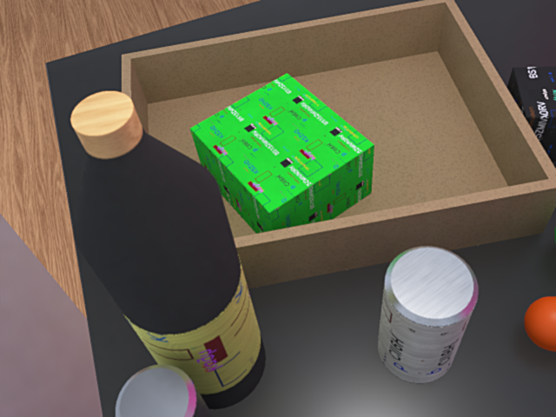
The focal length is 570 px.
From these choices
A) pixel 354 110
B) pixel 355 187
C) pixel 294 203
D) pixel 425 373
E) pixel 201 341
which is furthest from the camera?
pixel 354 110

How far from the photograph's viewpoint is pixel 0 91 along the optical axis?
7.289 ft

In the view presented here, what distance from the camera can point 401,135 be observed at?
659mm

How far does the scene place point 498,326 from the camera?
20.34 inches

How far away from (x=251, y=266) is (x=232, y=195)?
94 mm

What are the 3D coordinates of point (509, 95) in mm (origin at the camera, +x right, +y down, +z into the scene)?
(234, -114, 581)

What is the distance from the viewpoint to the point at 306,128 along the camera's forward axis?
1.881ft

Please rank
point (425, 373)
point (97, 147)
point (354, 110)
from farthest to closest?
point (354, 110), point (425, 373), point (97, 147)

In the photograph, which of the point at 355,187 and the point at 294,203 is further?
the point at 355,187

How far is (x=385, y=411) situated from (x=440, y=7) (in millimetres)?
471

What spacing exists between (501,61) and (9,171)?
5.662 ft

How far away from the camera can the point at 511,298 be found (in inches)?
20.92

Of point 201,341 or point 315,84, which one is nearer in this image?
point 201,341

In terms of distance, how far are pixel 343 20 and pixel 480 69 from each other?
0.170 m

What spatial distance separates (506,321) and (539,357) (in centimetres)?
4.0

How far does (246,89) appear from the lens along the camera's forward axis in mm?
730

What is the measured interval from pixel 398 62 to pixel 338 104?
0.347ft

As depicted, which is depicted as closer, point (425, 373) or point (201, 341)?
point (201, 341)

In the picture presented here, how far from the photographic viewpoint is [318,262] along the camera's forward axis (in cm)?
54.6

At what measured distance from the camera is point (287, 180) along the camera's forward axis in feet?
1.758

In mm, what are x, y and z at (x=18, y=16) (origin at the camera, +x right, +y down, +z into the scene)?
(-1136, -839, 2514)

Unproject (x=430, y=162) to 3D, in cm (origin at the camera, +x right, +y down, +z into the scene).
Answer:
(16.8, -5.1, 63.3)

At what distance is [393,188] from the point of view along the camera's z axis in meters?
0.616
